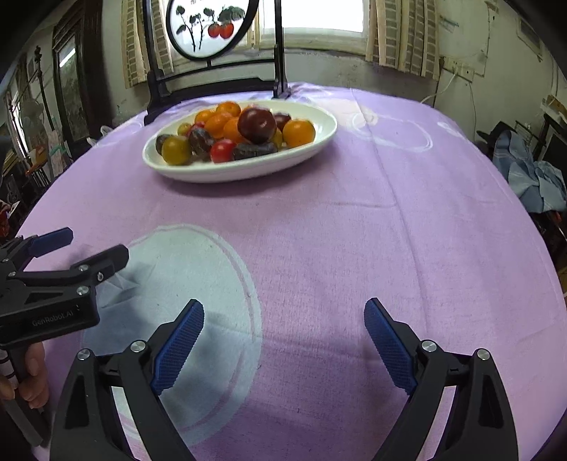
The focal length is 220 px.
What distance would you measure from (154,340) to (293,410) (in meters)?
0.077

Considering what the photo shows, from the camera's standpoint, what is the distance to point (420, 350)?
6.4cm

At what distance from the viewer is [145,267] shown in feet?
0.489

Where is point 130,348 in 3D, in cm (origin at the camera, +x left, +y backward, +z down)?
(6.0, -6.1, 4.1)

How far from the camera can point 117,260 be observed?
0.122m

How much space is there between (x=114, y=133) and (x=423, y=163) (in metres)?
0.661

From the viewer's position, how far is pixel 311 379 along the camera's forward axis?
10.0 cm

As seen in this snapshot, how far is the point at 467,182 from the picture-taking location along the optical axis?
0.689ft

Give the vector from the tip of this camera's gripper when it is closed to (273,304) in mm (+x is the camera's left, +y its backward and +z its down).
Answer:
(8, -2, 2)

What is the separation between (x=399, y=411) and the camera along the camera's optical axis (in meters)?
0.080

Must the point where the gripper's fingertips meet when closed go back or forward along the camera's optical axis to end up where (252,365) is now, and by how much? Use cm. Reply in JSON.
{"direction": "back", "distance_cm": 2.3}

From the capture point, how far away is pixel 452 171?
0.736ft

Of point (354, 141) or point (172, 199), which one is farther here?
point (354, 141)

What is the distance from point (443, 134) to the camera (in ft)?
0.985

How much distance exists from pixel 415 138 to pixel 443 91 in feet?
2.932

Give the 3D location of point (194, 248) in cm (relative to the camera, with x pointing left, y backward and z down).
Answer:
(7.0, -16.0, 0.5)

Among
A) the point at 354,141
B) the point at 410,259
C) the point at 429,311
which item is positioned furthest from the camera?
the point at 354,141

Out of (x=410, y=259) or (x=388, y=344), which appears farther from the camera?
(x=410, y=259)

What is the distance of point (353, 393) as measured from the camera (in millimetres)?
92

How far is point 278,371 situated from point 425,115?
0.547 m

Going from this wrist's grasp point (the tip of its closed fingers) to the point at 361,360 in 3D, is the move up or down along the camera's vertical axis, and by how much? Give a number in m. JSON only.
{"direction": "down", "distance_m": 0.031}

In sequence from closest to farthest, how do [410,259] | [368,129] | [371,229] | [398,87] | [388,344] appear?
1. [388,344]
2. [410,259]
3. [371,229]
4. [368,129]
5. [398,87]

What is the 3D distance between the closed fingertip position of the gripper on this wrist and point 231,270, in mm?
45

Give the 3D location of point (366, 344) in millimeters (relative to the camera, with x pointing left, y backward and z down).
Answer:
(-48, -111, 60)

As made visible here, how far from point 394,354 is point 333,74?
1129 millimetres

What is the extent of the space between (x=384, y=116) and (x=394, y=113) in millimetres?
45

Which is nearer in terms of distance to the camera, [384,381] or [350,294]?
[384,381]
